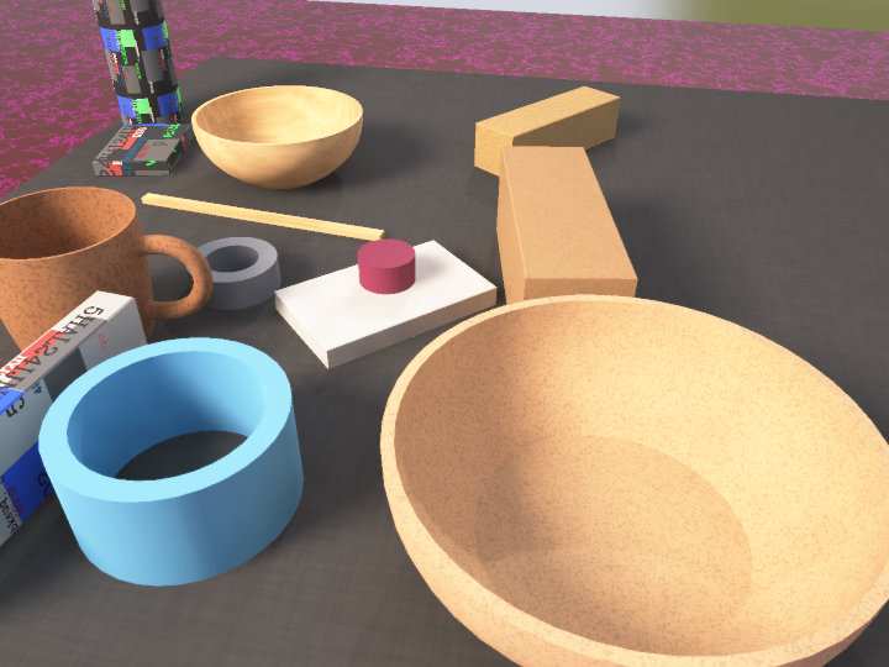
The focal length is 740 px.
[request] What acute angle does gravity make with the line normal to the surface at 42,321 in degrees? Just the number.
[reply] 86
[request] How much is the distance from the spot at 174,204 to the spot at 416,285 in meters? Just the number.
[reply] 0.216
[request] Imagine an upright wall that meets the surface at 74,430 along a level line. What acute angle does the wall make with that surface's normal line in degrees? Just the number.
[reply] 90
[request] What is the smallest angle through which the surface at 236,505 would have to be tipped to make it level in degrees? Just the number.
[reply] 90
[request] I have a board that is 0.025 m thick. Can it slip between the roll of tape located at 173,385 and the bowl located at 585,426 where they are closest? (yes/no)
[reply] yes
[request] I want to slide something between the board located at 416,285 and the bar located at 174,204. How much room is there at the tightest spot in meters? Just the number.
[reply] 0.036
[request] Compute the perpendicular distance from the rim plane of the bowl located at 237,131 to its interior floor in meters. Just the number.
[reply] 0.046
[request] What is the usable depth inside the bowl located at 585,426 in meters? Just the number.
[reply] 0.056
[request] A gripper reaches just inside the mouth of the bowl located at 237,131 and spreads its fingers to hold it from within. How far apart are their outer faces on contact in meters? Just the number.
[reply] 0.121
